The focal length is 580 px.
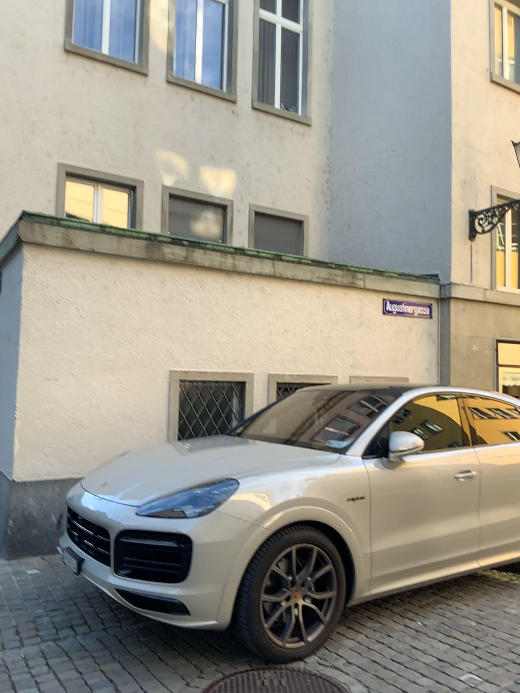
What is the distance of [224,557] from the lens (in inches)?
121

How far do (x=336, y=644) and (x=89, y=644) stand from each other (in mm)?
1508

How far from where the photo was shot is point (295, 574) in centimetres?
338

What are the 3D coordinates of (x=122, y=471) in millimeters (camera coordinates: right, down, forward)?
(-925, 892, 3891)

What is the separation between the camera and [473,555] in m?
4.18

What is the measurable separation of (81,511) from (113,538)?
17.6 inches

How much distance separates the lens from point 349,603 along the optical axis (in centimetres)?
360

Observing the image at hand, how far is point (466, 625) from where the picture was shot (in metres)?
3.74

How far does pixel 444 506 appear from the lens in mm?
4055

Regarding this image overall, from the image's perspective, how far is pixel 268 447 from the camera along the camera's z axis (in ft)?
13.1

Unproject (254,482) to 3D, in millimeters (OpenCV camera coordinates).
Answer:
(-26, 846, 3408)

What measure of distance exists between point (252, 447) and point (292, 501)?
0.71 m

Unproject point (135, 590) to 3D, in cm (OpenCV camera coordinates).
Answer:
(-67, 136, 312)

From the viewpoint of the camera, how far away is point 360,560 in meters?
3.63

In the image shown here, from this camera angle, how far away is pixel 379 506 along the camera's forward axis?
3732 millimetres
